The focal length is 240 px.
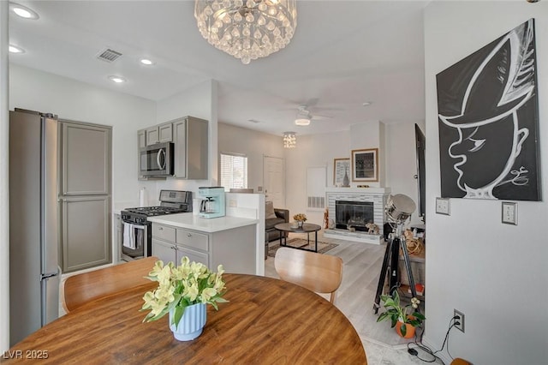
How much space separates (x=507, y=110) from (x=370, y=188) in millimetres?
4486

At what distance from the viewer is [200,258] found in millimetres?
2359

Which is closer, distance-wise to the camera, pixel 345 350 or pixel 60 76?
pixel 345 350

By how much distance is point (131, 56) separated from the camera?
2.68m

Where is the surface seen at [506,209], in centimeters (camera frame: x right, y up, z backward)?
(131, -15, -136)

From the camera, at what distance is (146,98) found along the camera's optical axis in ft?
13.2

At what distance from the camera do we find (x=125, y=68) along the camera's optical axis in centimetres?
299

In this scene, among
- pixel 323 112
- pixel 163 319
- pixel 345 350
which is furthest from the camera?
pixel 323 112

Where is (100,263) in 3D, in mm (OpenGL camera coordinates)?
(-2531, -1181, -3512)

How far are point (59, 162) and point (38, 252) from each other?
211 cm

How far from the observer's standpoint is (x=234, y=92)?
12.5ft

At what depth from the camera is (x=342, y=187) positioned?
6227 millimetres

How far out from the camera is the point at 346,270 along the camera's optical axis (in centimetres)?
372

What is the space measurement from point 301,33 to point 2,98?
2203 mm

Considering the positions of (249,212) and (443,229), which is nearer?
(443,229)

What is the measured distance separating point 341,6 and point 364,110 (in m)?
3.13

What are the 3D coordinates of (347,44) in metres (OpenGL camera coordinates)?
(0.74, 1.40, -2.43)

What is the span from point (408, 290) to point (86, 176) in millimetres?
4437

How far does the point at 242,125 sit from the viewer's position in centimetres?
609

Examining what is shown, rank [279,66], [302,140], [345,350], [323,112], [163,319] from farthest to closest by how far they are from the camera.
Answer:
[302,140], [323,112], [279,66], [163,319], [345,350]

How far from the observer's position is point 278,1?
133cm

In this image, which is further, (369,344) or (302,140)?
(302,140)

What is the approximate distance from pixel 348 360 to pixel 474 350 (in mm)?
1408
